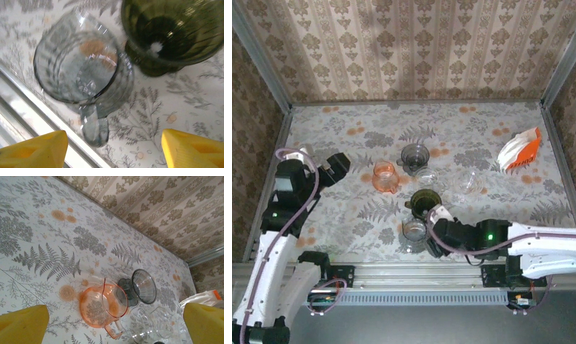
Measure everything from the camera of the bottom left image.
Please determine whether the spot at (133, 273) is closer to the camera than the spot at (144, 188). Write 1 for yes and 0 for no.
1
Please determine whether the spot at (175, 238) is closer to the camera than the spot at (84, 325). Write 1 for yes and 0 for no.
0
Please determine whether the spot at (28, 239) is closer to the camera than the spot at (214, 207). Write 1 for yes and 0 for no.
1
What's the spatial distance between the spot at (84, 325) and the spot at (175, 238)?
67.4 centimeters
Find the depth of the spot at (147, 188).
53.8 centimeters
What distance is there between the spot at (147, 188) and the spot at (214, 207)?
32.6 centimeters
